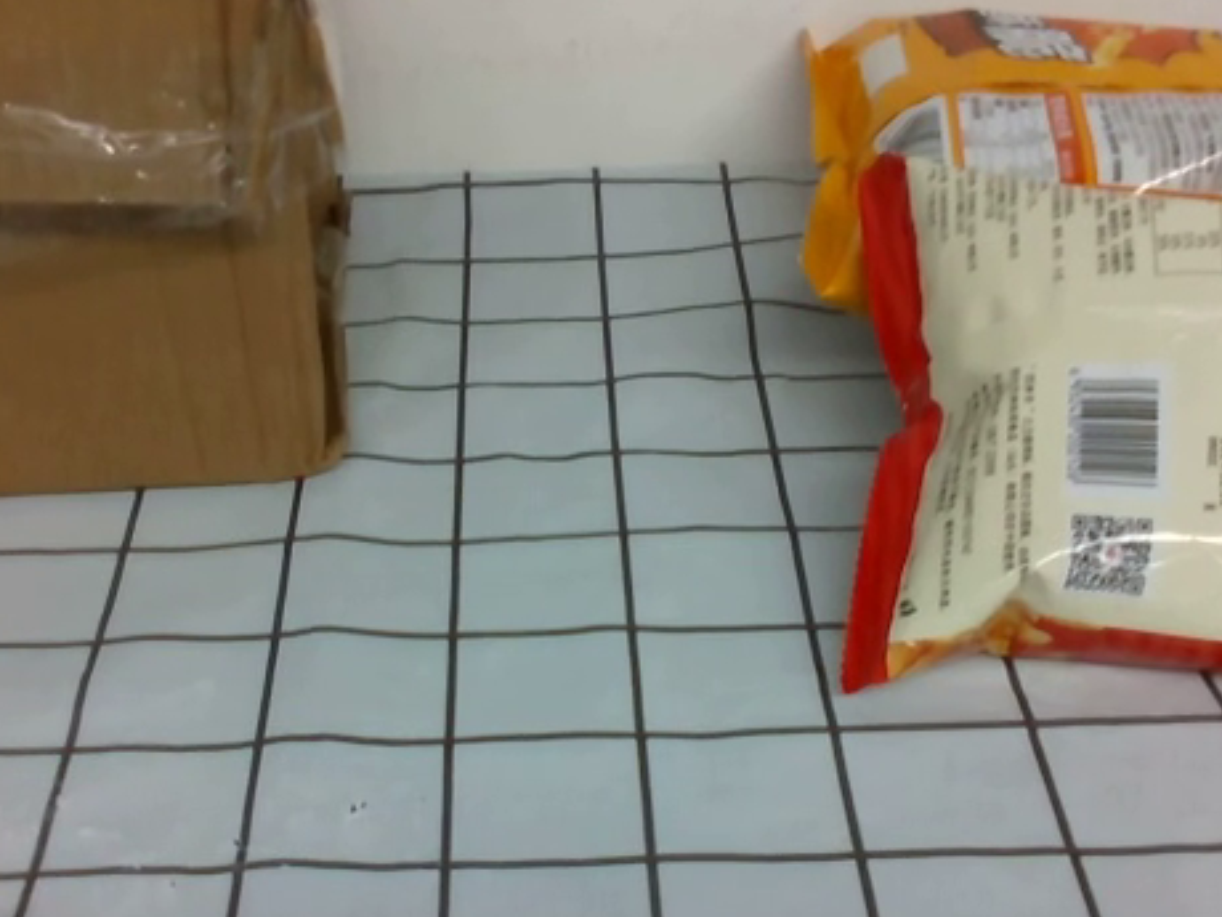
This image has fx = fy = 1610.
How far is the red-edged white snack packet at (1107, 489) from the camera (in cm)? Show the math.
Actual span ≈ 12.3 cm
Endpoints: (1107, 190), (1107, 657)
Apparent span = 657 − 190 = 467 px
Distance = focal length × actual span ÷ apparent span = 1610 × 12.3 ÷ 467 = 42.4 cm
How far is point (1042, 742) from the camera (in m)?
0.41
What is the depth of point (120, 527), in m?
0.47
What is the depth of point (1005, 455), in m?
0.40
